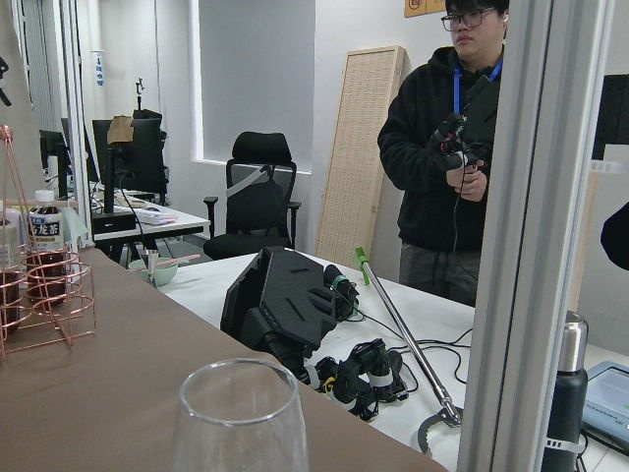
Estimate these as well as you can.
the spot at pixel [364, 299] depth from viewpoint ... 121.9 centimetres
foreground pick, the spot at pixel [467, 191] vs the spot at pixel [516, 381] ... The spot at pixel [516, 381]
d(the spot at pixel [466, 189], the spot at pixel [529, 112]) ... 78.7 centimetres
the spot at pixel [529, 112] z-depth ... 32.7 centimetres
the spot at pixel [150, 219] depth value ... 204.9 centimetres
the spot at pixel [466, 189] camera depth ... 108.6 centimetres
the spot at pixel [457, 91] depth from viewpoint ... 124.1 centimetres
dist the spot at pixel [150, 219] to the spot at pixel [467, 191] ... 146.4 centimetres
